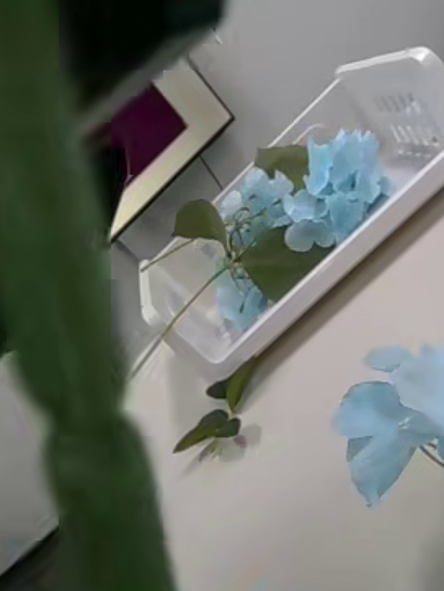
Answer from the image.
Of the point at (8, 552) and the point at (252, 28), the camera is farther from the point at (8, 552).
From the viewpoint of this photo, the point at (198, 190) is 2.26 m away.
The distance between the lens and the point at (322, 293) is 0.64 m.
In the real scene, the point at (346, 20) and the point at (172, 146) are separated by 0.69 m, point to point.
The camera is separated from the point at (255, 412) by 0.60 m.
